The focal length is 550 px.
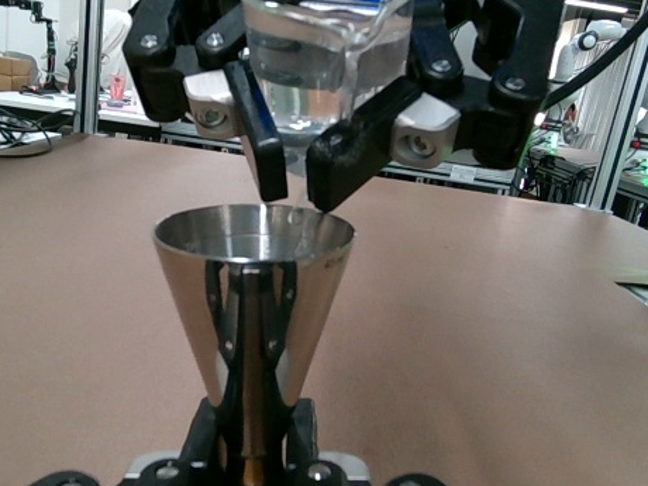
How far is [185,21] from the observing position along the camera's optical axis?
8.22 inches

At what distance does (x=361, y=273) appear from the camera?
57.4 cm

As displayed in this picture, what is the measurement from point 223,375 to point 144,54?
125 mm

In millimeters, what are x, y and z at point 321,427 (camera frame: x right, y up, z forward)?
(-2, -102, 306)

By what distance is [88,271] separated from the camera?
46.4 cm

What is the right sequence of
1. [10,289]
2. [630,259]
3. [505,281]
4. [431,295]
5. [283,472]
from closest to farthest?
[283,472], [10,289], [431,295], [505,281], [630,259]

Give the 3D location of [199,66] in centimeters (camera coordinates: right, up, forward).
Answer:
(-4.5, 6.4, 19.2)

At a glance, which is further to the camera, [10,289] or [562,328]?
[562,328]

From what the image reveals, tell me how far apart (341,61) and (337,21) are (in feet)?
0.04

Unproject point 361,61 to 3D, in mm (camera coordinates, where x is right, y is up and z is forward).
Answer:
(11, 54, 161)

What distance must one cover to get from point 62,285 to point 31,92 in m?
2.13

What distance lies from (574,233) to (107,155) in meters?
0.86

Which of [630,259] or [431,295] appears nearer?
[431,295]

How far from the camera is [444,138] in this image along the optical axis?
0.578ft

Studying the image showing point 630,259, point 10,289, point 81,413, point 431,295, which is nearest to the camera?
point 81,413

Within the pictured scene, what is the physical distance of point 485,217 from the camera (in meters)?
0.98

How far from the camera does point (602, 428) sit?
0.35m

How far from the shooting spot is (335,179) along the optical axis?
0.556 feet

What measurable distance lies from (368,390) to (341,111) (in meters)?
0.23

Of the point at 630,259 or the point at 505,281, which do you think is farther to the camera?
the point at 630,259

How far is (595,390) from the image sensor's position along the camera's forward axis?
40.4 cm

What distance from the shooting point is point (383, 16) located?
15.2cm

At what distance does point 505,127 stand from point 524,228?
0.82 meters
